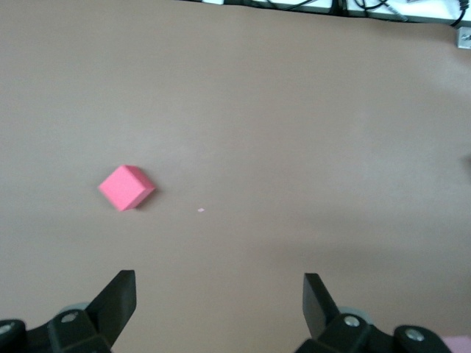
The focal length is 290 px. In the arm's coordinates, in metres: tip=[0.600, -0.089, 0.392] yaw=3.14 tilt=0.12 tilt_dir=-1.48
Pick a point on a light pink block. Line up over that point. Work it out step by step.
Light pink block: at (126, 187)
Where the gripper would land: (235, 218)
Offset right in the picture: about -0.187 m
Offset up in the picture: about 0.064 m
Picture right, in the arm's axes = (cos(yaw), sin(yaw)) = (cos(3.14), sin(3.14)) = (-1.000, 0.002)
Picture up, in the arm's axes = (-sin(yaw), cos(yaw)) = (-0.002, -1.000)
Move = offset right * picture right + offset up * picture up = -0.187 * (-1.000, 0.002) + 0.064 * (-0.002, -1.000) = (0.187, -0.064) m
Target = tip + move = (0.600, -0.089) + (0.187, -0.064) = (0.787, -0.153) m
Length of the move = sqrt(0.187^2 + (-0.064)^2) = 0.198 m
Lined up to begin with (within 0.02 m)? 0.198 >= 0.02, so no
